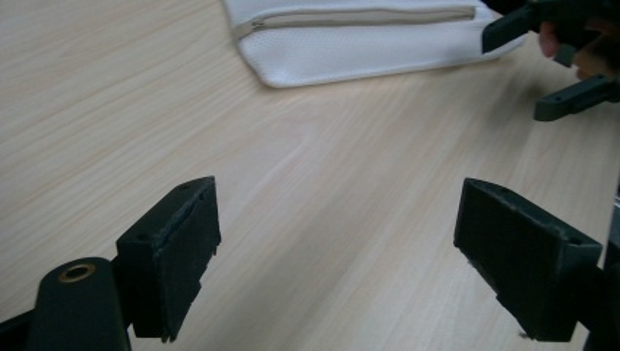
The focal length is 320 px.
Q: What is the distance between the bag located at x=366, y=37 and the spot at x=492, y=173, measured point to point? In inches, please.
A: Roughly 6.7 inches.
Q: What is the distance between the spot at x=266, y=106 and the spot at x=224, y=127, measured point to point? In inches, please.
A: Roughly 1.6 inches.
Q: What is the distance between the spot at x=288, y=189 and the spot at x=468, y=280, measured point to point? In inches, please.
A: Roughly 5.2 inches.
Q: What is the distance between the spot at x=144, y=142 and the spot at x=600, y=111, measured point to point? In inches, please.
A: Roughly 17.0 inches.
